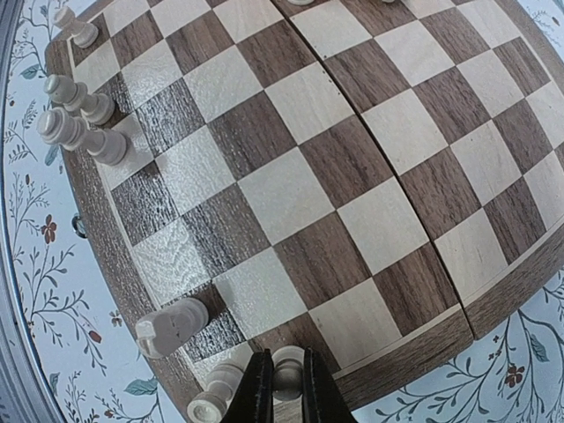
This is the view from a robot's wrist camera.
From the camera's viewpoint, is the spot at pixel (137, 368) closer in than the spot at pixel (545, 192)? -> no
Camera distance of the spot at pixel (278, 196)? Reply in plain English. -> It's about 12.2cm away.
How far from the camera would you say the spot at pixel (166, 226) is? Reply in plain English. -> I'd say 12.7cm.
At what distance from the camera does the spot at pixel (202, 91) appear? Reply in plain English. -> Somewhere near 12.9cm.
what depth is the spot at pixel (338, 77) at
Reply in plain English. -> Roughly 12.2cm from the viewpoint.
